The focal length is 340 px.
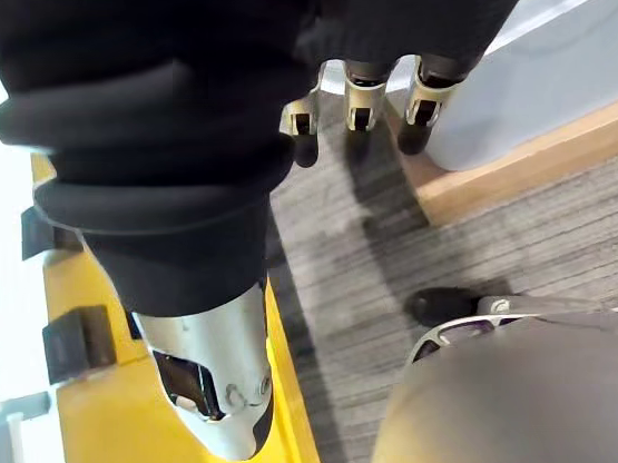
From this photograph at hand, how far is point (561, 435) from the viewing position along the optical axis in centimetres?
11.8

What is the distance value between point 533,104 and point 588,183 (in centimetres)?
30.6

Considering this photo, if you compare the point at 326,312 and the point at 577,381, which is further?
the point at 326,312

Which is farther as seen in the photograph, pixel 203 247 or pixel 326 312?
pixel 326 312

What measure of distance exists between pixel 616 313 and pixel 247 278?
0.774ft

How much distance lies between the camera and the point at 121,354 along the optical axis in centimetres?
52.9

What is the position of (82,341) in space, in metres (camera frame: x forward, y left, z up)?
(0.545, 0.368, -0.179)

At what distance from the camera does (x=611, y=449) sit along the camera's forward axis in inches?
4.23

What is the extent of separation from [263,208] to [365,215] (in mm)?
576

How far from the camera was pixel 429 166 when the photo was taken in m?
0.410

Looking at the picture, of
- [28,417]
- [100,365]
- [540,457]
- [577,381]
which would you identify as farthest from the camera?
[28,417]

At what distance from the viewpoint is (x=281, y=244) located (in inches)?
27.53

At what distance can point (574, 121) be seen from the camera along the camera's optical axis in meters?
0.360

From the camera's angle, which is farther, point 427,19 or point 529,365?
point 529,365

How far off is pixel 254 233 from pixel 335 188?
0.604 m

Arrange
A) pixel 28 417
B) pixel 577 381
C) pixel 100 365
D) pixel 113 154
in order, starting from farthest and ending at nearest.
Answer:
pixel 28 417
pixel 100 365
pixel 577 381
pixel 113 154

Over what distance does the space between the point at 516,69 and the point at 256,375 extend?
10.36 inches

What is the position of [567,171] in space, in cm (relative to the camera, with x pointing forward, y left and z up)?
(51.0, -38.8, 9.0)

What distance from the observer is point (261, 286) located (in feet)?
0.263

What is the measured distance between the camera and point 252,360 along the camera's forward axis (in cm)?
8.4

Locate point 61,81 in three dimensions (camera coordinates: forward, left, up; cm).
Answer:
(4.6, 3.4, 2.0)

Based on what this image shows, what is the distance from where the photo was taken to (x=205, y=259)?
6.5 centimetres

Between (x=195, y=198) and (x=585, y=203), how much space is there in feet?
2.037
